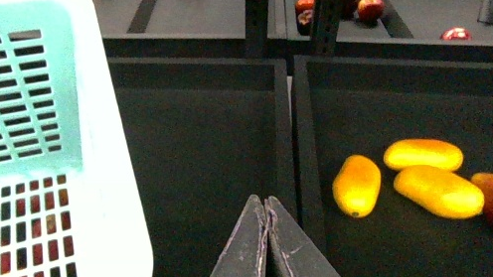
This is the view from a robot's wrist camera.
Q1. Would a person carrying the basket at (23, 167) over to the mango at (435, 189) have to move it toward the right or the left side of the photo?
A. right
B. left
A1. A.

Q2. Is the width of the mango over 3 centimeters?
A. No
B. Yes
A2. B.

